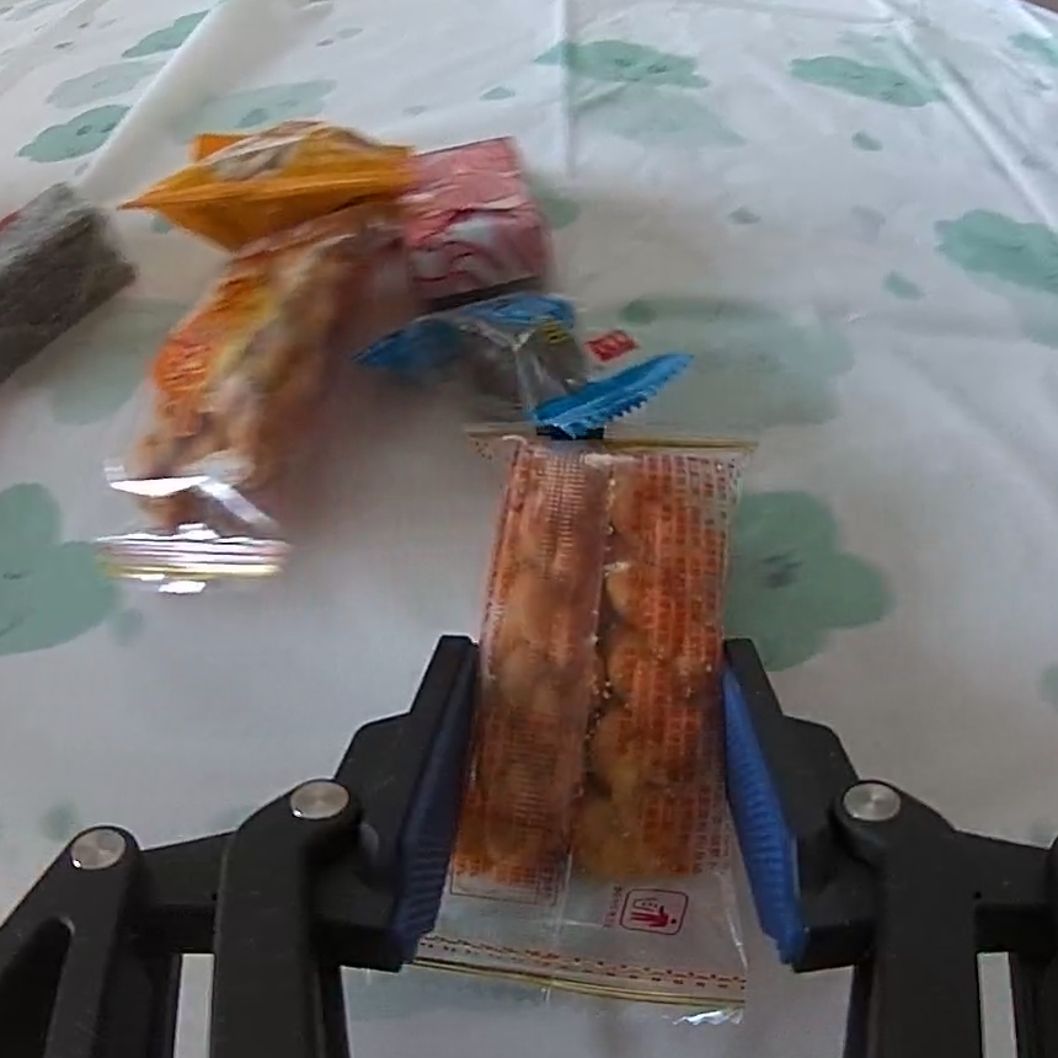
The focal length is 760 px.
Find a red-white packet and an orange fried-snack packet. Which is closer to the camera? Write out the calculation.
Red-white packet: pixel (479, 223), depth ≈ 16.4 cm
Orange fried-snack packet: pixel (608, 653), depth ≈ 11.1 cm
Comparison: 11.1 < 16.4
Closer: orange fried-snack packet
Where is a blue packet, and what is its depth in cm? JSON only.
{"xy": [509, 346], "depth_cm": 15.7}
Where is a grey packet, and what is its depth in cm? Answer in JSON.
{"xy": [30, 284], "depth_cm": 15.7}
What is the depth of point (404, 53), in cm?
27.3
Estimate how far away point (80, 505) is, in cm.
14.3
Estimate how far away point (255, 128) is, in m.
0.24
